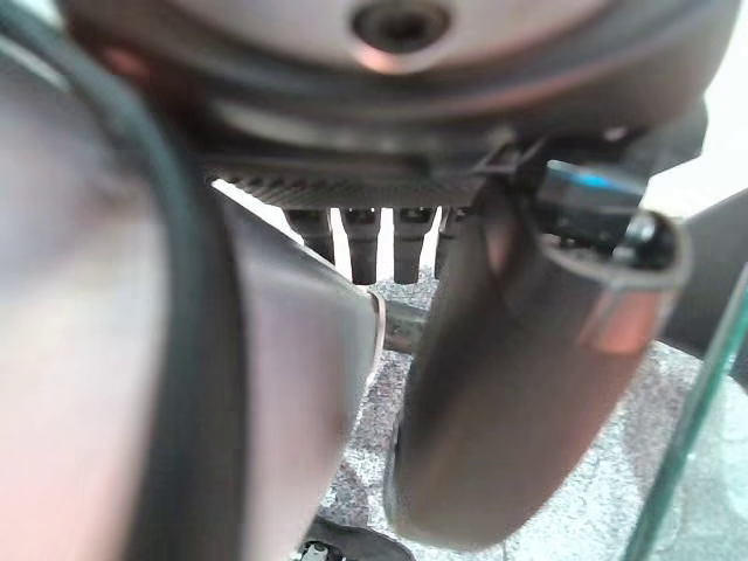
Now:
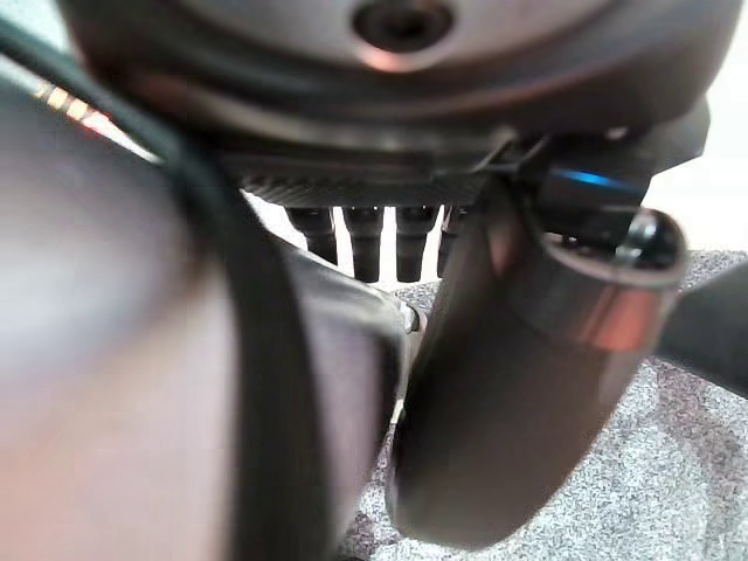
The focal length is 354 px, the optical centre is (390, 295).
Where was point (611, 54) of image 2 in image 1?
on the gripper
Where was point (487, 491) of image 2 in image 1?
on the gripper
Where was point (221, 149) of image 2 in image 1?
on the gripper
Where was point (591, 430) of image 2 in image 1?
on the gripper
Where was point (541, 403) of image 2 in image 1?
on the gripper
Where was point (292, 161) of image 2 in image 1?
on the gripper
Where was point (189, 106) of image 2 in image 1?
on the gripper
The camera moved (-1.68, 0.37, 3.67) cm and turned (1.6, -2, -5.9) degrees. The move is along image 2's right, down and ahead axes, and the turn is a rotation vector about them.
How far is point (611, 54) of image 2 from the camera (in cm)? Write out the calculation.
In image 1: it moves with the camera, so can't triangulate
Depth by eye ≈ 4.3 cm
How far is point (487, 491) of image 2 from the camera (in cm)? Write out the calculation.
In image 1: it moves with the camera, so can't triangulate
Depth by eye ≈ 7.4 cm
